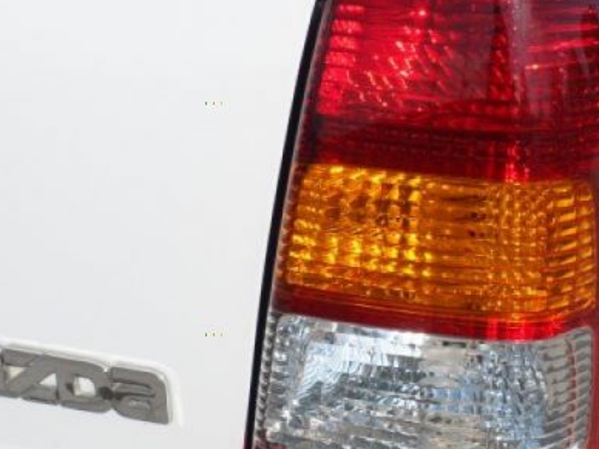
What is the depth value of the red tail light lens at (463, 232)? Round it.
Answer:
84 cm
Please compute the straight-line distance between the red tail light lens at (463, 232) and the clear reverse light lens at (425, 398). Round it.
Answer:
10 cm
distance camera the clear reverse light lens at (425, 398)
Round it.
Answer:
86 cm
Depth of the amber turn signal lens at (442, 244) from the viewer? Round it.
Answer:
84 cm
what depth is point (581, 209) at
Round it.
Answer:
85 cm
